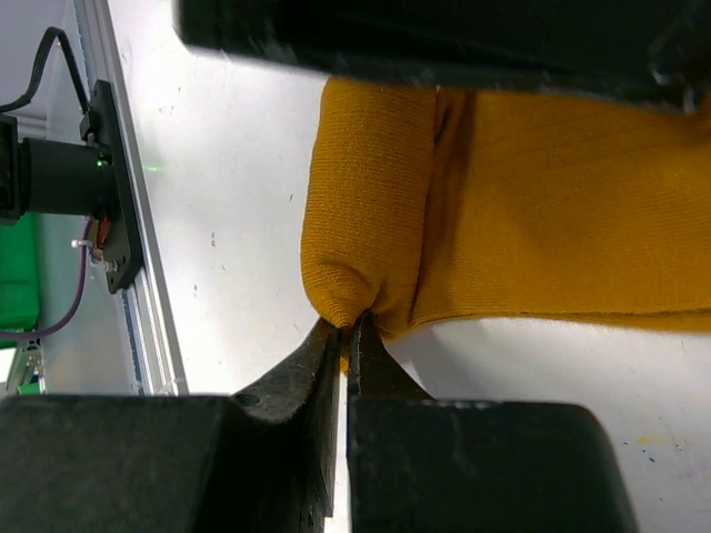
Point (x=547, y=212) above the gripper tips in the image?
Yes.

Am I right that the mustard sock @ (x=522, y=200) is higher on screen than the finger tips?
Yes.

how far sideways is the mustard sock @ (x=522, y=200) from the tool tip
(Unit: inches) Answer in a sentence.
The lateral offset of the mustard sock @ (x=522, y=200) from the gripper fingertips is 2.0 inches to the right.

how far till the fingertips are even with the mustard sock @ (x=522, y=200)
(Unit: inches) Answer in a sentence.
The axial distance from the jaws to the mustard sock @ (x=522, y=200) is 0.4 inches.

